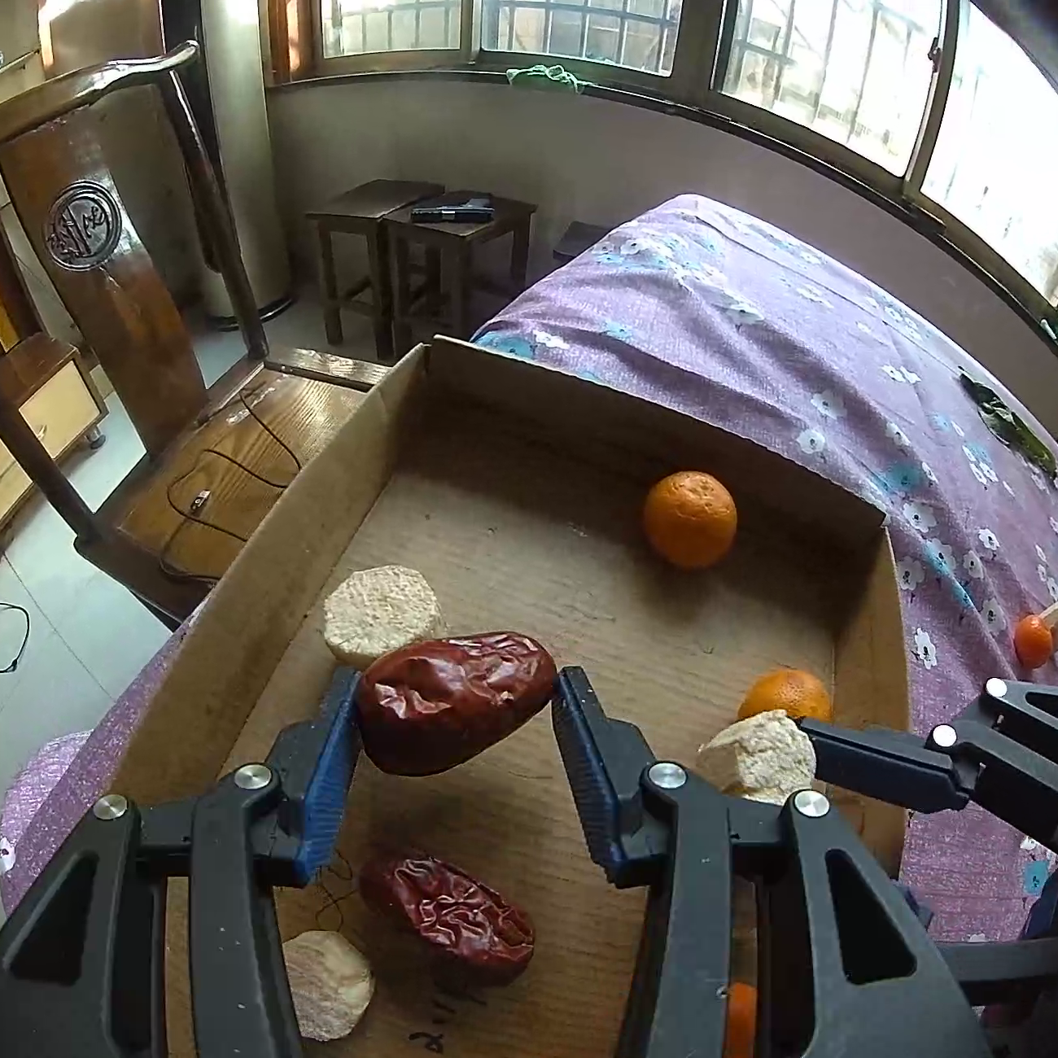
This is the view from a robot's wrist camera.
(1) Please check if the wrinkled red date's width goes beyond 4 centimetres.
(A) No
(B) Yes
Solution: A
(2) As seen in the photo, which lies farther from the camera: the single orange or the purple flowered cover?
(A) the purple flowered cover
(B) the single orange
Solution: A
(3) Tell me: the cardboard box or the wooden chair, which is nearer the camera?
(A) the cardboard box
(B) the wooden chair
Solution: A
(4) If you measured straight from the cardboard box located at column 332, row 480 to the wrinkled red date located at column 454, row 713 with a ruler, what would you get?
(A) 9 centimetres
(B) 4 centimetres
Solution: A
